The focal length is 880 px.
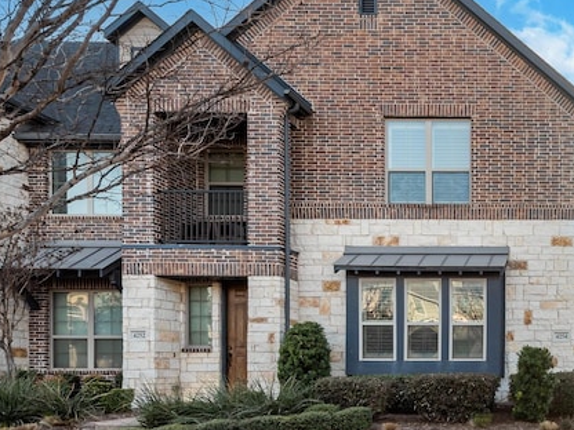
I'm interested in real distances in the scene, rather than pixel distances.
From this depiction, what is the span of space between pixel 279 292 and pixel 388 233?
2.56m

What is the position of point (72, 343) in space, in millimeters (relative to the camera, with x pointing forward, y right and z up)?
(19470, -4678, -2811)

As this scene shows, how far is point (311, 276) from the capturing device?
17.4 metres

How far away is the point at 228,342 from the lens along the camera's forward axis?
702 inches

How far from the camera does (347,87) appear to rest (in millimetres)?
17395

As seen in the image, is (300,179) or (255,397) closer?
(255,397)

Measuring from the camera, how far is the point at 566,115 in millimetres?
16962

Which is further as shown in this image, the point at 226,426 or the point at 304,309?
the point at 304,309

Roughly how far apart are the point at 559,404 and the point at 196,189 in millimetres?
8209

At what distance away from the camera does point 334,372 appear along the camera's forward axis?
1712 cm

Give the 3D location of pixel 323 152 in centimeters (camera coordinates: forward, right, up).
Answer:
(1739, 73, 125)

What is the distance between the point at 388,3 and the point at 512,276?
594cm

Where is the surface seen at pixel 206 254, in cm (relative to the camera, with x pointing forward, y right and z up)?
(1649, -150, -73)

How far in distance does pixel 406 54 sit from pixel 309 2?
7.31ft

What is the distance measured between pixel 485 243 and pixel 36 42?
40.0 feet

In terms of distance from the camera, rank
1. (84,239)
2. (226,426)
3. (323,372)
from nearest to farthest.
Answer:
(226,426) → (323,372) → (84,239)

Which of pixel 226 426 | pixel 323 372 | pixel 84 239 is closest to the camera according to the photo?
pixel 226 426

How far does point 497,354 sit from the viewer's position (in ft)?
54.5

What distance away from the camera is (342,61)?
17.4 m

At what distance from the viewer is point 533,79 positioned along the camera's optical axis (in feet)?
56.0

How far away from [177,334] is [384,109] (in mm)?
6033

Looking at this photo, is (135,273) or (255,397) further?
(135,273)

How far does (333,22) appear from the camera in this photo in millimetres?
17503
